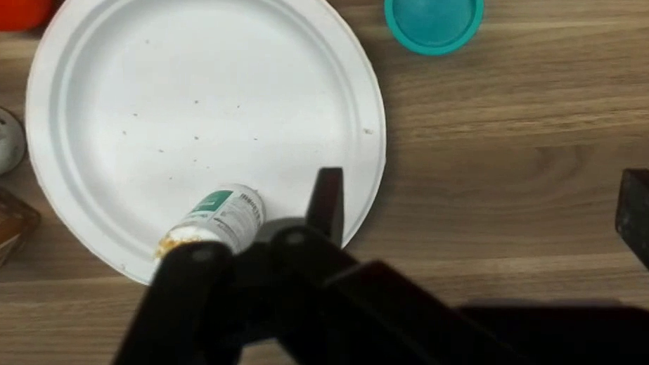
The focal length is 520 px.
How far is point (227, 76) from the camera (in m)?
0.324
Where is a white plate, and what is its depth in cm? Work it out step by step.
Position in the image: (203, 88)
Endpoints: (28, 140), (373, 73)
Size in the image = sqrt((373 - 28)**2 + (140 - 73)**2) = 351 px
Actual size ~ 21.5 cm
Depth = focal length * actual size / size in the image = 520 * 21.5 / 351 = 31.9 cm
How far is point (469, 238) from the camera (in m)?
0.347
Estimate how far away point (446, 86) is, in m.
0.326
